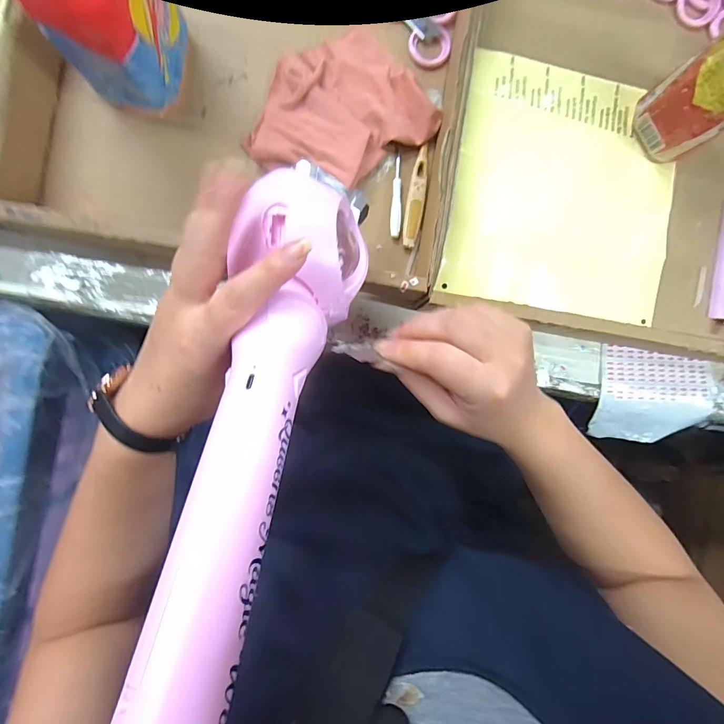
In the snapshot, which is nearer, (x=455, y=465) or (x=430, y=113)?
(x=430, y=113)

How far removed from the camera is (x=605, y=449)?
87.9 centimetres

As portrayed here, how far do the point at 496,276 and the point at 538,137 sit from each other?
128 millimetres

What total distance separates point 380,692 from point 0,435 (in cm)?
34.7

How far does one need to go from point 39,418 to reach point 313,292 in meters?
0.291

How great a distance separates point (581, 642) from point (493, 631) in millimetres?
42

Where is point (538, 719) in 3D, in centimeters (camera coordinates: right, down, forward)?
(7.8, 15.9, 17.7)

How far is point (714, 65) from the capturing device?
290 mm

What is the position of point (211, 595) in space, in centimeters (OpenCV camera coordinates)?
(-5.6, 8.7, 14.9)

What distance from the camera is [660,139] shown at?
349mm

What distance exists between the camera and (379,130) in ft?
1.144

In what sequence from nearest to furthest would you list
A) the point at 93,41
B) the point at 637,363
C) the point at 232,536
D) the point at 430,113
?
1. the point at 232,536
2. the point at 93,41
3. the point at 430,113
4. the point at 637,363

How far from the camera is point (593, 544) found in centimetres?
29.8

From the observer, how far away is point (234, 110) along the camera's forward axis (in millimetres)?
356

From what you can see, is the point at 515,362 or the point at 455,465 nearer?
the point at 515,362

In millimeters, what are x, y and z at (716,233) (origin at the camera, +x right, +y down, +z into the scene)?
(334, -121, 375)

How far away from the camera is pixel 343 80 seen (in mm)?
346

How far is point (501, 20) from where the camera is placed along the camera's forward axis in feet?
1.197

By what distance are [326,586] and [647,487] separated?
2.828 feet

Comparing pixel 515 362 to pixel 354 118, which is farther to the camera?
pixel 354 118

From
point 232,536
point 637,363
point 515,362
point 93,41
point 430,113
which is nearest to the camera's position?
point 232,536

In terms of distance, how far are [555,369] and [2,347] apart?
1.562ft

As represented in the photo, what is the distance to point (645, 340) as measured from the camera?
0.322 m
